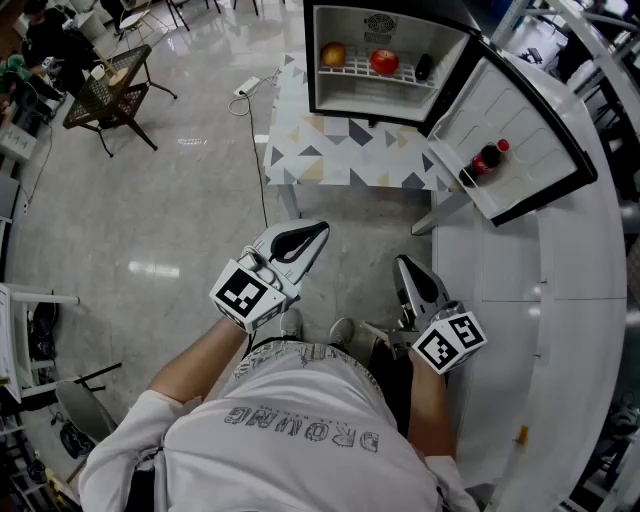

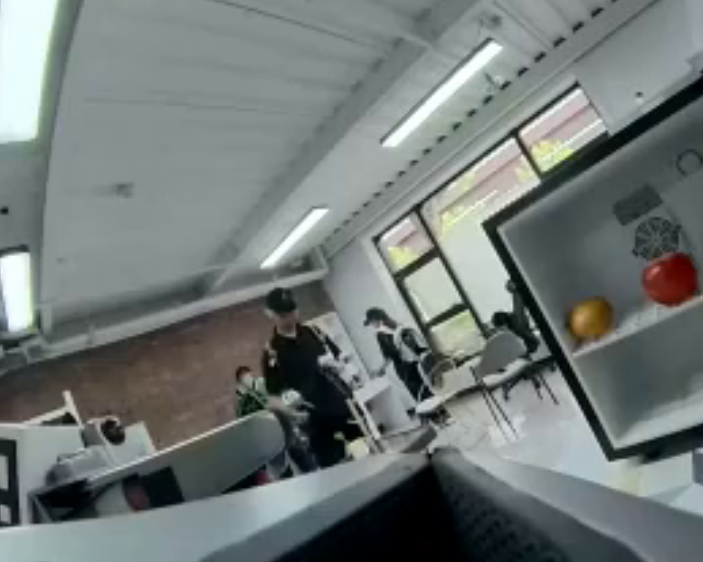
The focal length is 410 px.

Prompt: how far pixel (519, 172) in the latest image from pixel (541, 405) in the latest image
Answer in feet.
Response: 7.7ft

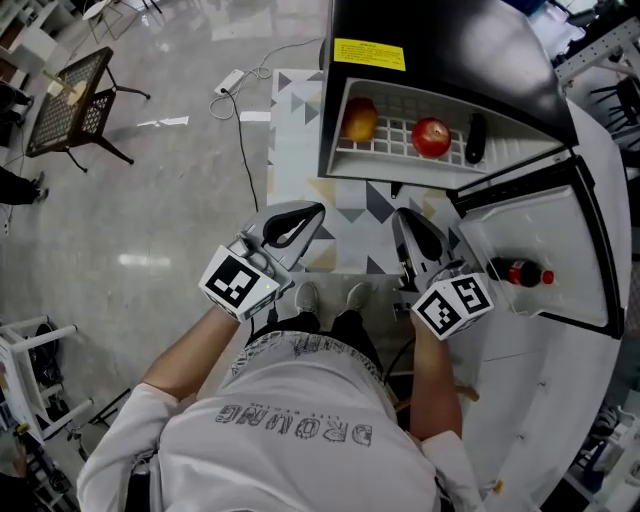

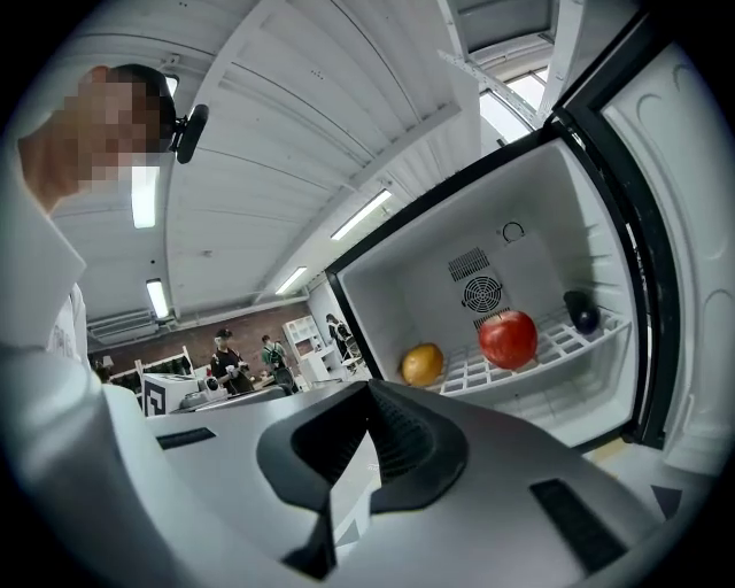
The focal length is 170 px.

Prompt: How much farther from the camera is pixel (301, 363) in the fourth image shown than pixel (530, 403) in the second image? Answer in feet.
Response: 2.8ft

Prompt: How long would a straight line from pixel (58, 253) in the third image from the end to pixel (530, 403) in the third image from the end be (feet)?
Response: 13.6ft

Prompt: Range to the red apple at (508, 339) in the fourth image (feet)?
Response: 0.6ft

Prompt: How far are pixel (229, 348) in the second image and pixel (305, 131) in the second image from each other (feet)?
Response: 9.6ft

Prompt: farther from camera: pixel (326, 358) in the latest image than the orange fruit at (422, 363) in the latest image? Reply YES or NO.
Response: YES

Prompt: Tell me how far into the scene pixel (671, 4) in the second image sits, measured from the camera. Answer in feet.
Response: 8.3ft

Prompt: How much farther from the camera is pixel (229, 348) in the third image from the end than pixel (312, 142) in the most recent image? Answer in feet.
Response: 11.8ft

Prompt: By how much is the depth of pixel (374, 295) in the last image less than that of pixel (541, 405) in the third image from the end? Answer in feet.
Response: 9.6ft

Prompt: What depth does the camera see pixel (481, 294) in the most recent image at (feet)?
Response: 1.1ft

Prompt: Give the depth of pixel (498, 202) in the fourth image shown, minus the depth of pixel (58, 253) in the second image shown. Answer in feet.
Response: -9.4ft

